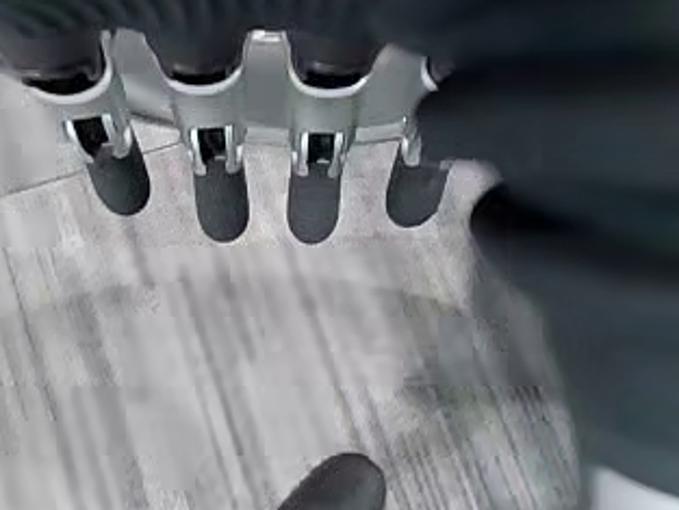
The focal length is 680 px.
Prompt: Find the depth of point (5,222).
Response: 56.3 cm from the camera.

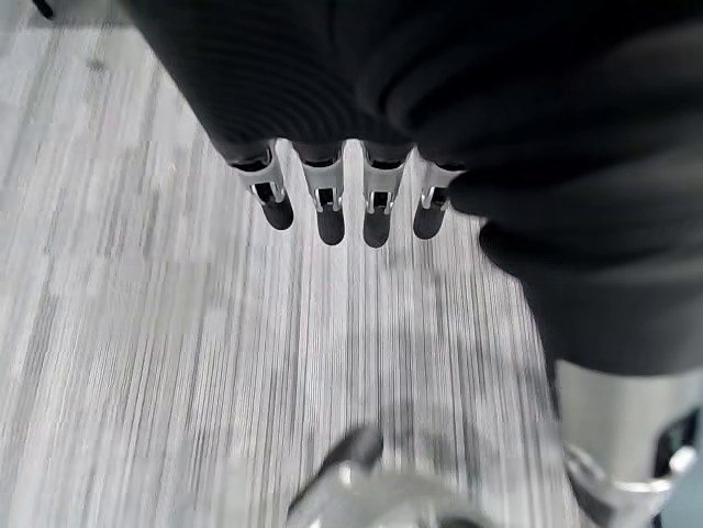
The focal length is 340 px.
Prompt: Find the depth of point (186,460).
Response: 50.0 cm from the camera.

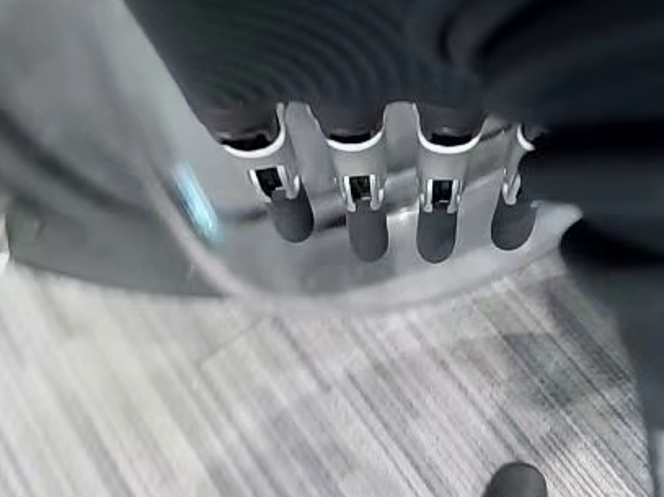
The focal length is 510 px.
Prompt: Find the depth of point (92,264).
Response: 28.1 cm from the camera.

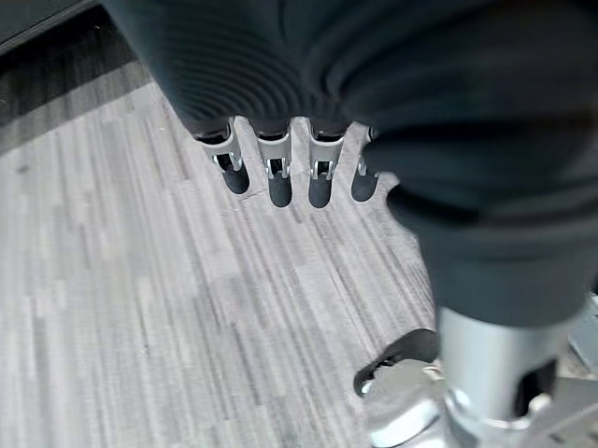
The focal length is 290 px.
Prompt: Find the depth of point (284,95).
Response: 7.5 cm from the camera.

